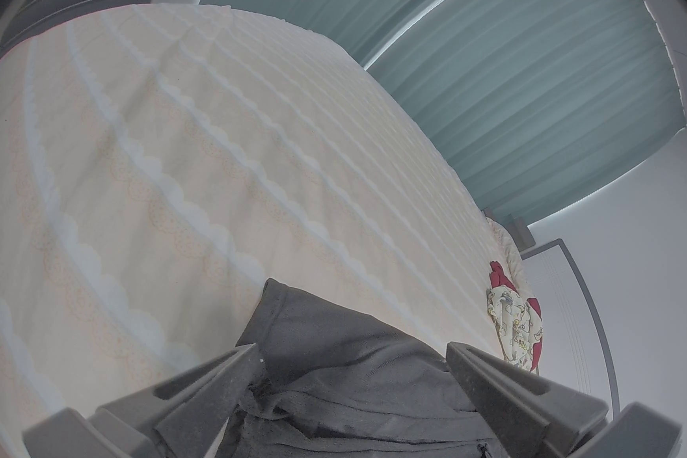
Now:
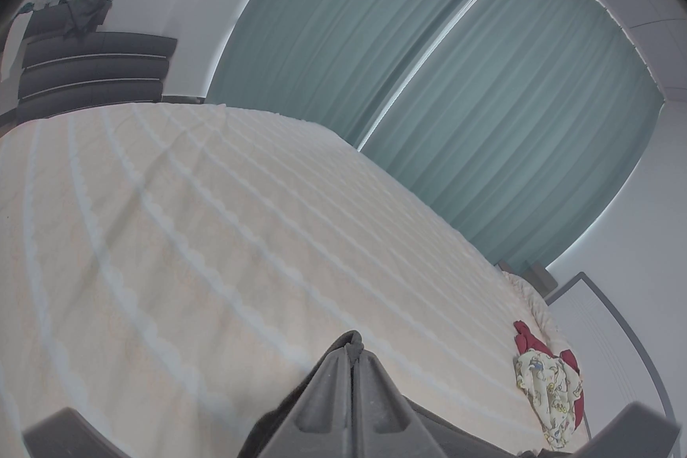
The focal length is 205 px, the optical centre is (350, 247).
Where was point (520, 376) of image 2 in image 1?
[491, 304]
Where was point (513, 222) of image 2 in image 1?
[507, 174]
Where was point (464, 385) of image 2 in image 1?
[448, 293]
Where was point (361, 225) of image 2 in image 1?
[368, 135]
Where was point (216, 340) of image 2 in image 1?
[244, 206]
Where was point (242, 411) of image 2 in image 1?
[269, 272]
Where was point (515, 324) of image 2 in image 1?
[491, 263]
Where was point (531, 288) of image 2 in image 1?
[510, 239]
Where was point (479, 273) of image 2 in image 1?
[467, 210]
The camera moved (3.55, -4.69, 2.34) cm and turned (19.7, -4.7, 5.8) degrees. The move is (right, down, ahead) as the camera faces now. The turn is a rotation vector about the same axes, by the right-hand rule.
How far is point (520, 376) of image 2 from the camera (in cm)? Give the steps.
In image 1: (491, 304)
Lens distortion: too large to triangulate
Depth: about 36.1 cm
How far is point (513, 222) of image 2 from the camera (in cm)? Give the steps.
In image 1: (507, 174)
Lens distortion: too large to triangulate
Depth: about 128.4 cm
